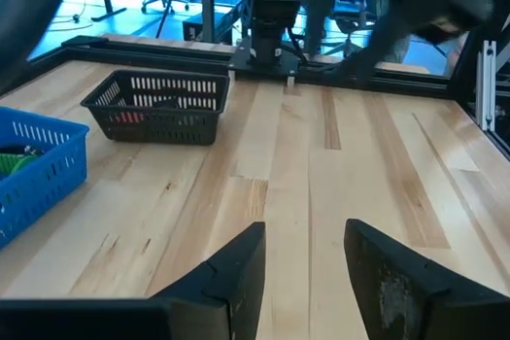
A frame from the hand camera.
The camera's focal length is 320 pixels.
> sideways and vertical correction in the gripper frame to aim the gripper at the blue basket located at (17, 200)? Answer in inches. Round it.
9 inches to the left and 2 inches down
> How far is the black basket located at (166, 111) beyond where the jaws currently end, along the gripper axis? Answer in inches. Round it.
Roughly 10 inches
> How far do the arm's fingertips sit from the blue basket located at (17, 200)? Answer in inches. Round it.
Roughly 10 inches
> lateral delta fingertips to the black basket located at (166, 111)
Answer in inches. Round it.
5 inches to the left
